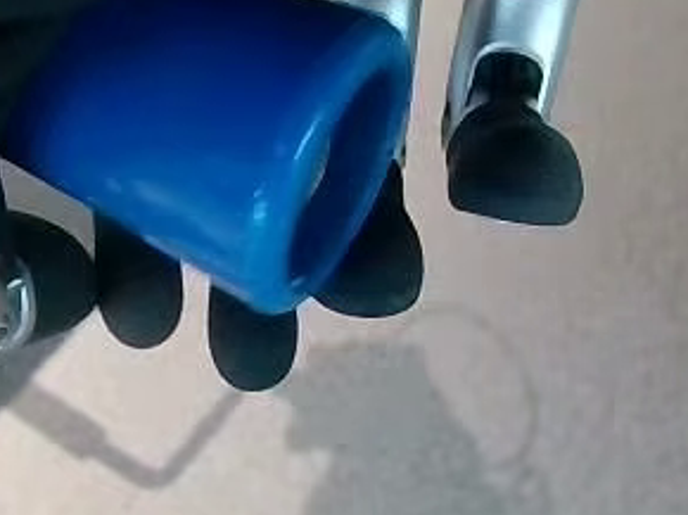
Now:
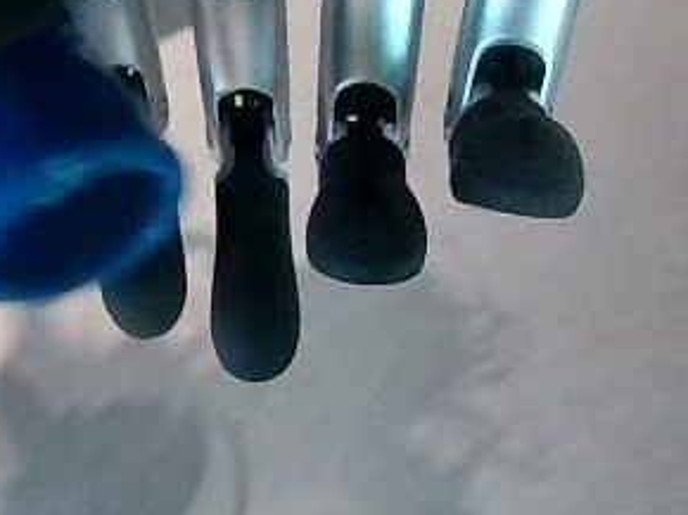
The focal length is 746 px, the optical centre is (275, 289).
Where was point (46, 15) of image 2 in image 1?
on the gripper
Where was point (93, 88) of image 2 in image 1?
on the gripper
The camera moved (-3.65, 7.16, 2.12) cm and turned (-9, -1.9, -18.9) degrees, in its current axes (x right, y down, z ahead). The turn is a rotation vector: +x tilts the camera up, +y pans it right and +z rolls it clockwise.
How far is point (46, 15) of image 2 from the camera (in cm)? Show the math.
In image 1: it moves with the camera, so can't triangulate
Depth ≈ 7.0 cm
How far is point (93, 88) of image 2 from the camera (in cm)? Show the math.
In image 1: it moves with the camera, so can't triangulate
Depth ≈ 7.9 cm
